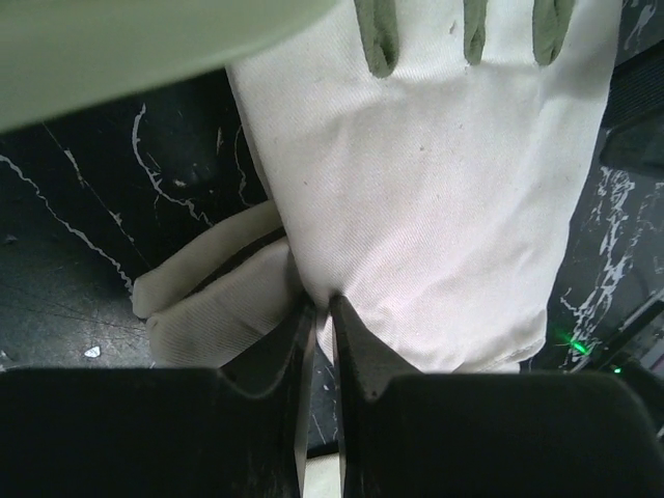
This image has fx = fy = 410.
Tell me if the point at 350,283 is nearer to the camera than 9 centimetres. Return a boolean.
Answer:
false
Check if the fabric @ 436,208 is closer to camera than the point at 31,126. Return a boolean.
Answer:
false
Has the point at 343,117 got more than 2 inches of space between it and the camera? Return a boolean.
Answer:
true
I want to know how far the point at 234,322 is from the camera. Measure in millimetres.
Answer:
127 millimetres
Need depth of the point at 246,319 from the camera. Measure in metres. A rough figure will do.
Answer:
0.13 metres
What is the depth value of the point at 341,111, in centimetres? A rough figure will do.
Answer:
11 centimetres
